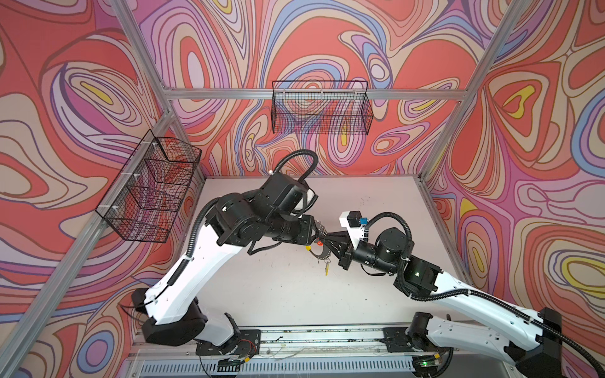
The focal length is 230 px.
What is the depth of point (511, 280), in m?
0.76
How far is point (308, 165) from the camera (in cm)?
123.8
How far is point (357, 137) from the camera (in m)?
1.12
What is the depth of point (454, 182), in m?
1.02
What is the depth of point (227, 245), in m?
0.37
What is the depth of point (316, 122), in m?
1.05
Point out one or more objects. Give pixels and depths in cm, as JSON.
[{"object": "aluminium frame extrusion", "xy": [170, 89], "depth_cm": 89.4}]
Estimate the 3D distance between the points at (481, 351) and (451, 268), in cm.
45.0
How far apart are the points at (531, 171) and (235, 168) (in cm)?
118.6
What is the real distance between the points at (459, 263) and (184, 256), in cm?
106.2
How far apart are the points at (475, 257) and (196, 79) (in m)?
1.29
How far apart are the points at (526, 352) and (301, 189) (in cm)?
51.4
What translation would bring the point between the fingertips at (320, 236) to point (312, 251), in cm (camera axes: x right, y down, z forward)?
-2.0, 5.4, 5.0
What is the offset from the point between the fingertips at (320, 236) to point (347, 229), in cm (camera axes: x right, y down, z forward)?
6.0, -3.1, -8.6
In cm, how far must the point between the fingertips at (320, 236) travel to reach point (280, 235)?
19.5
